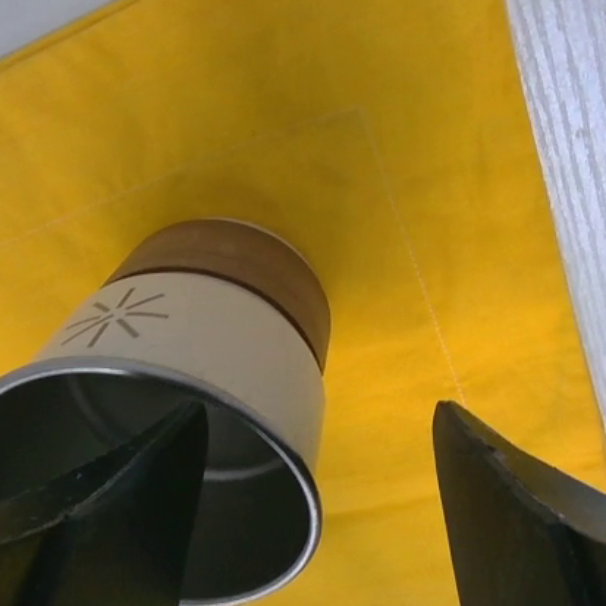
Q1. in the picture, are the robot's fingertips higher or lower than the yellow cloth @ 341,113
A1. lower

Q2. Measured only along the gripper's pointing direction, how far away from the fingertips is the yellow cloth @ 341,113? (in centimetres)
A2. 6.1 cm

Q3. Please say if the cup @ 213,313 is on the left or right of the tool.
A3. left

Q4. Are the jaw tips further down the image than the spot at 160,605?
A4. no

